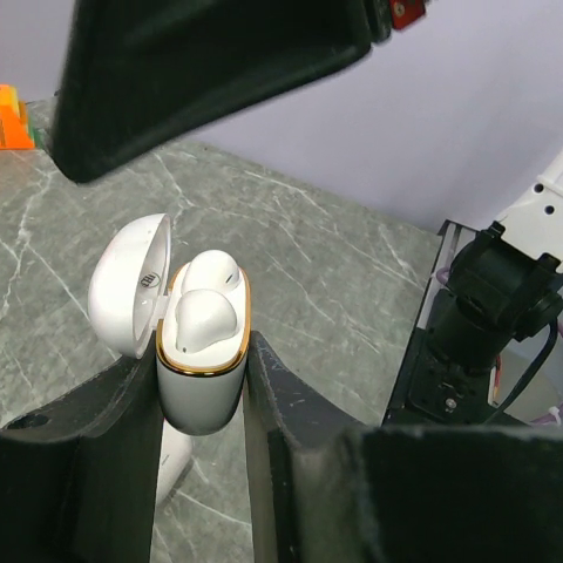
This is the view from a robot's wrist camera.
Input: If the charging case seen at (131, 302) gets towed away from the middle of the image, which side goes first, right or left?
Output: left
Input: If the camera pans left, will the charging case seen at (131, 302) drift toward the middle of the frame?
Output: yes
